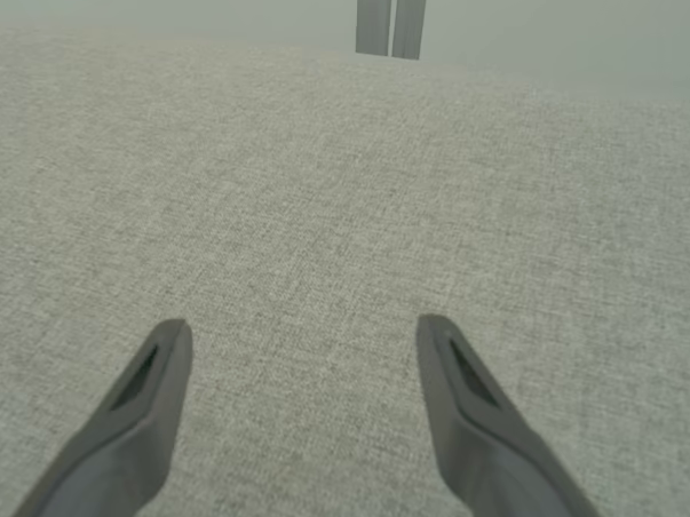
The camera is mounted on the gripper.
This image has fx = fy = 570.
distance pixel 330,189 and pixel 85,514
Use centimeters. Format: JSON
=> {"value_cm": 15.2}
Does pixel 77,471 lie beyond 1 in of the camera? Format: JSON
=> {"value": true}
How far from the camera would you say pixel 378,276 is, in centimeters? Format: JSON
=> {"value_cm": 16.7}
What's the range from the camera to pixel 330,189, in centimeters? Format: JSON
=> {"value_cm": 20.2}
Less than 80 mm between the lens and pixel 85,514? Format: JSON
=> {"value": true}
